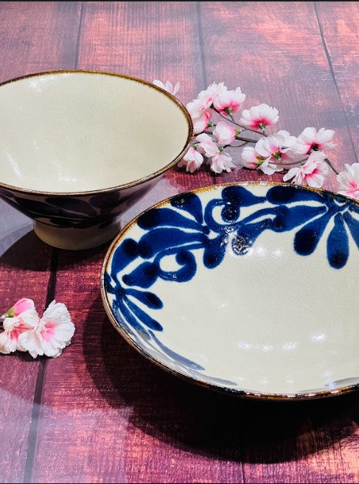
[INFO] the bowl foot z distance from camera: 80.7 cm
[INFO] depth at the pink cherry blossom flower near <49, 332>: 72.6 cm
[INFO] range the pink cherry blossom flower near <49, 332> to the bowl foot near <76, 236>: 10.6 cm
